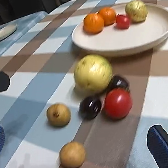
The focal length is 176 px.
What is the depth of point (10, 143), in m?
0.211
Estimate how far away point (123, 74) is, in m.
0.240
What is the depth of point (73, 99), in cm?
23.6
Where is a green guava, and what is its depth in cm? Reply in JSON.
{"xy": [92, 73], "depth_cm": 20.0}
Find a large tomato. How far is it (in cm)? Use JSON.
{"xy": [118, 104], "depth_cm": 17.3}
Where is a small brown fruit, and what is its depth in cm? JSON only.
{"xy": [72, 154], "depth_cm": 14.9}
